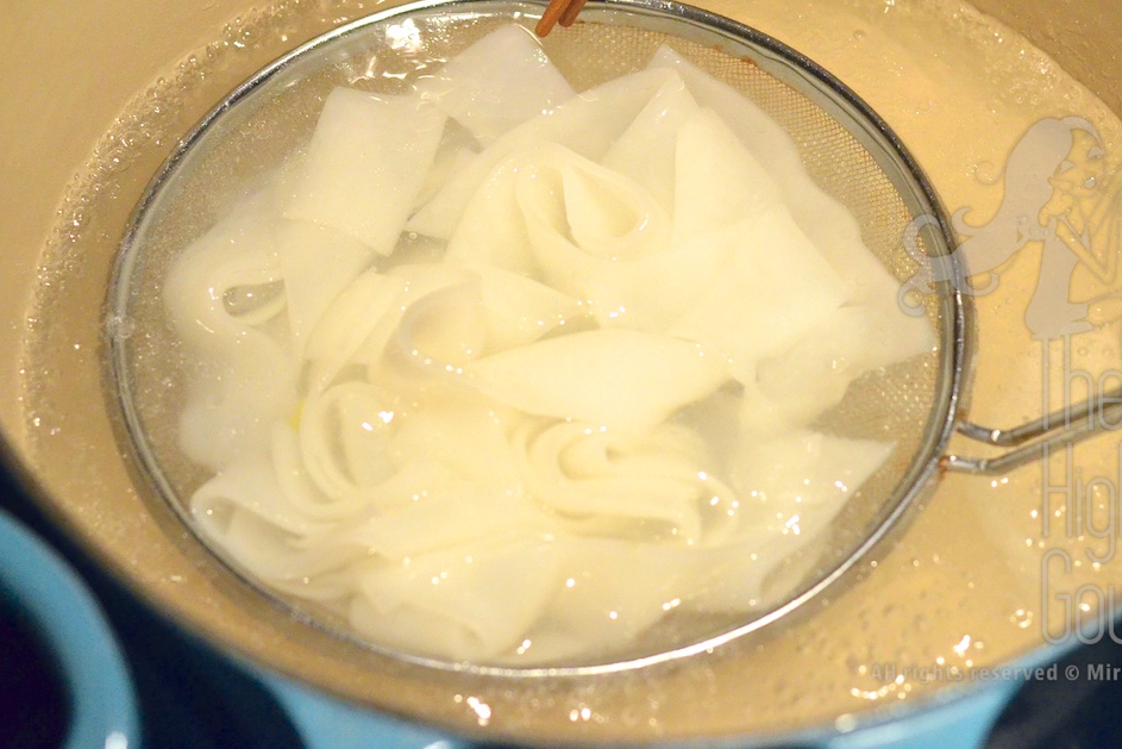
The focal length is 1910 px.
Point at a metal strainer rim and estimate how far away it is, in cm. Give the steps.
Position in the image: (663, 23)
Opposite edges: (113, 264), (970, 300)
Span in pixels = sqrt((970 - 113)**2 + (300 - 264)**2) = 858 px
Real span ~ 18.0 cm
Distance from the camera = focal length * real span / span in pixels = 1910 * 18.0 / 858 = 40.1 cm
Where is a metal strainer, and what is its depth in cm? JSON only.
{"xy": [587, 66], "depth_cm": 42.3}
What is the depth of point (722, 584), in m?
0.35
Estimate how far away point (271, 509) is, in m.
0.35
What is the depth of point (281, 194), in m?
0.40
